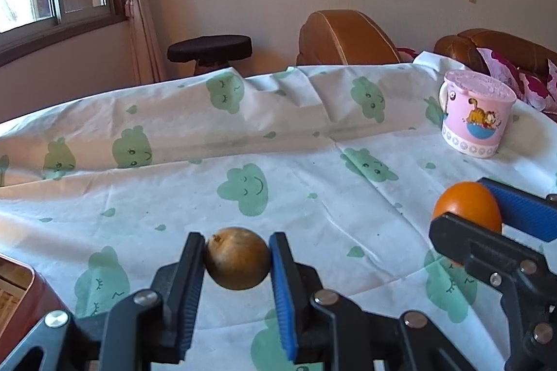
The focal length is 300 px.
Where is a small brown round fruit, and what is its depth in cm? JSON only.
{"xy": [238, 260], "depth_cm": 10.2}
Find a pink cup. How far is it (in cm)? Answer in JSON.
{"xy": [476, 102], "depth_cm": 24.1}
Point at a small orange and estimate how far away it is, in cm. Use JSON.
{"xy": [470, 201], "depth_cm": 9.5}
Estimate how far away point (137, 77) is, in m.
2.162
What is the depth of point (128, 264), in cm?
19.2
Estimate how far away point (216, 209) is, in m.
0.240
